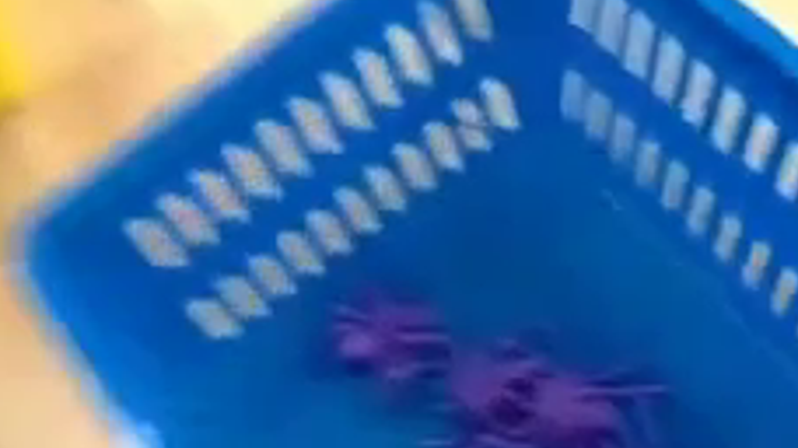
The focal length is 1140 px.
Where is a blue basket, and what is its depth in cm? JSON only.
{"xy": [530, 141], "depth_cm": 23.0}
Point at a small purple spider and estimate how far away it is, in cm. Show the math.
Position in the image: (390, 337)
Endpoints: (334, 343), (446, 343)
Span in the image = 446 - 334 = 112 px
True span ≈ 2.2 cm
Depth = focal length × true span / span in the image = 1140 × 2.2 / 112 = 22.4 cm
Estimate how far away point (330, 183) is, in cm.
21.6
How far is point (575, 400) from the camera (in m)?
0.21
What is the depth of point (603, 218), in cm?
22.6
